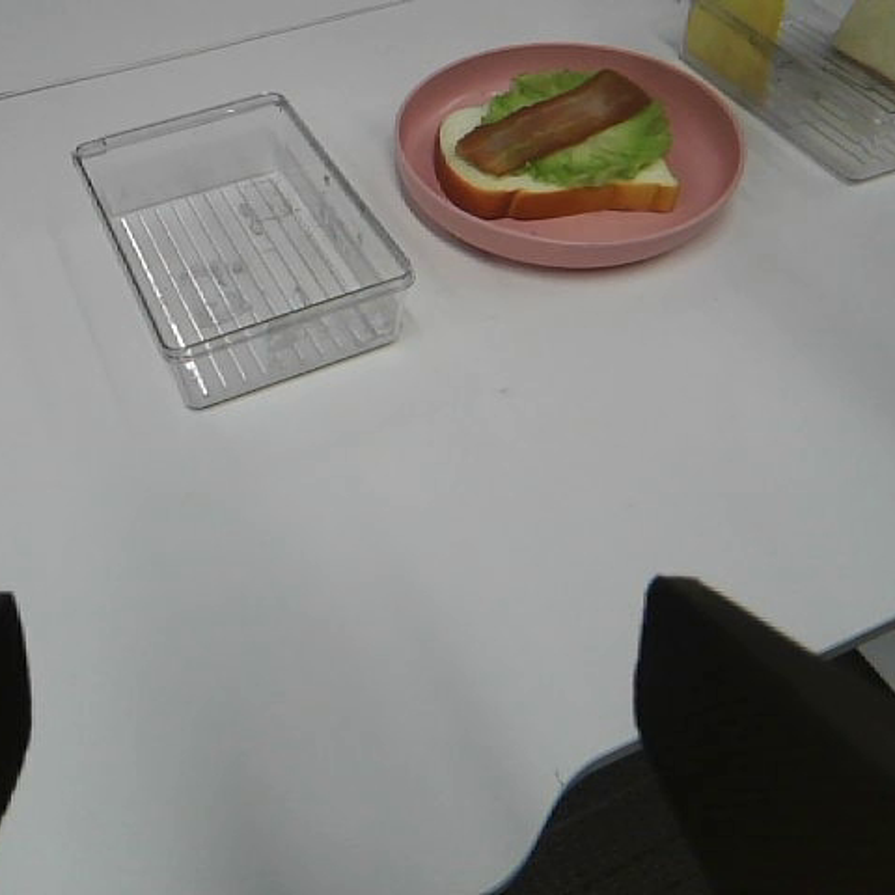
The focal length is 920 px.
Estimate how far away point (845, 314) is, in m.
0.499
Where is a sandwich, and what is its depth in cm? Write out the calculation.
Pixel: (573, 140)
Opposite edges: (438, 150), (670, 137)
Size in the image = √((670 − 438)² + (150 − 137)²) = 232 px
Physical size ≈ 13.9 cm
Depth = focal length × physical size ÷ size in the image = 920 × 13.9 ÷ 232 = 55.1 cm
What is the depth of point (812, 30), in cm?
68.5
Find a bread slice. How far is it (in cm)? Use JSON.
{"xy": [523, 196], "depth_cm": 54.2}
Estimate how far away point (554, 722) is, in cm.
35.7
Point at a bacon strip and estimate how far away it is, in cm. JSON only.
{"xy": [605, 101], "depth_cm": 57.4}
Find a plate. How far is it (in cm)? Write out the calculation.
Pixel: (705, 157)
Opposite edges: (398, 155), (743, 155)
Size in the image = 743 − 398 = 345 px
Physical size ≈ 20.3 cm
Depth = focal length × physical size ÷ size in the image = 920 × 20.3 ÷ 345 = 54.1 cm
